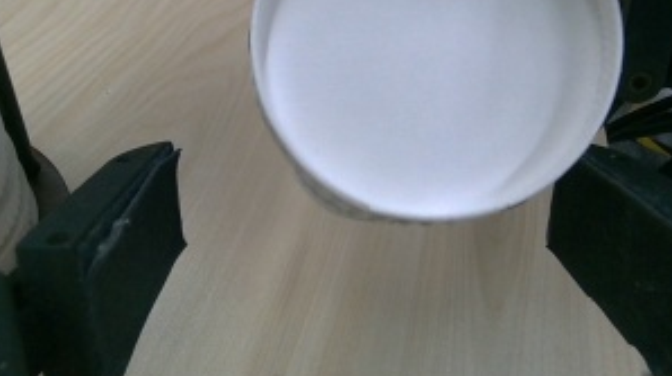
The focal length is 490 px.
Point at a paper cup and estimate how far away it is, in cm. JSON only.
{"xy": [438, 39], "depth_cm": 8.2}
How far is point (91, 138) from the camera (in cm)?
22.8
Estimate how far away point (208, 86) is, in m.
0.267
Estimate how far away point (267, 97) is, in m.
0.081
